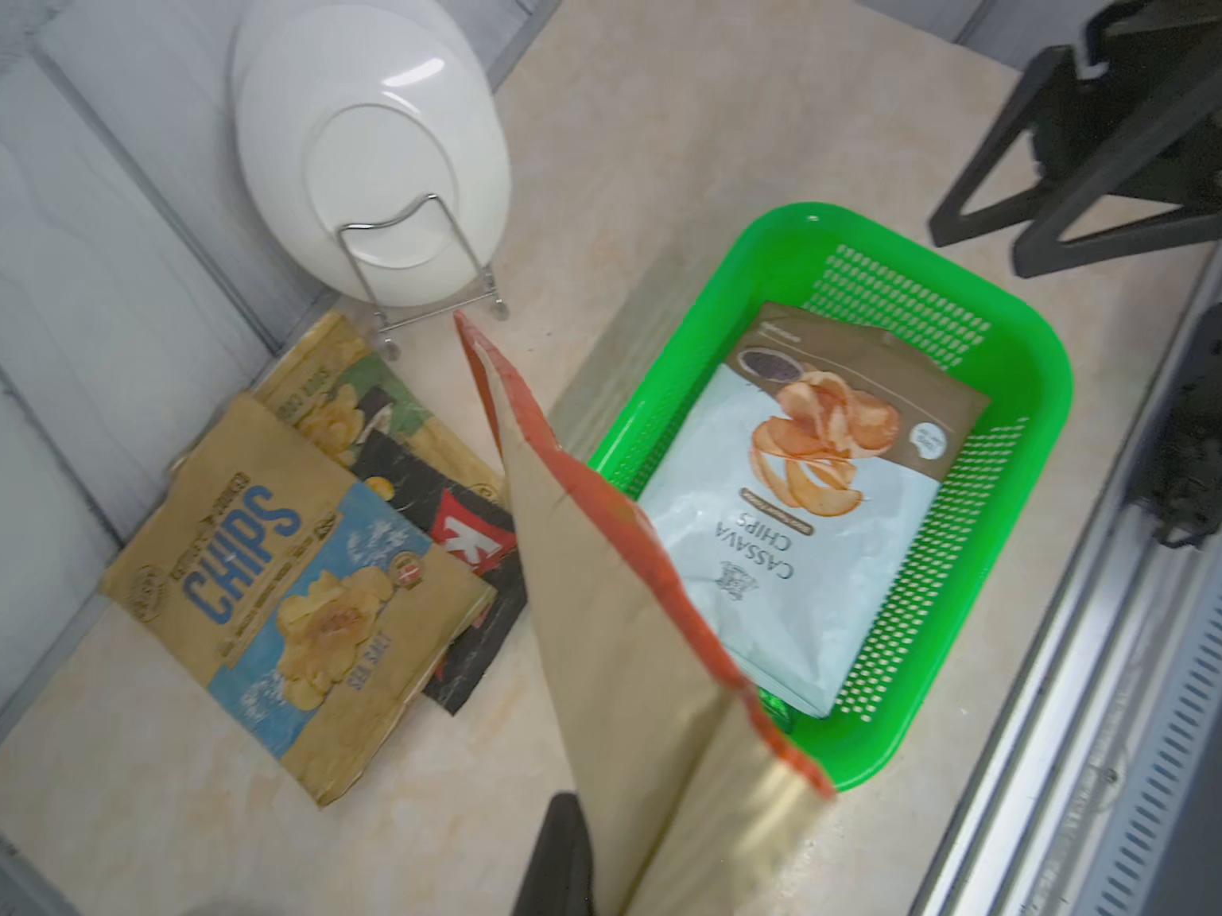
I'd like to know the width of the tan chips bag @ 290,588.
Around 26.9 cm

What is the Euclidean distance between the basket @ 815,256 and the tan chips bag @ 290,588?
Around 50.5 cm

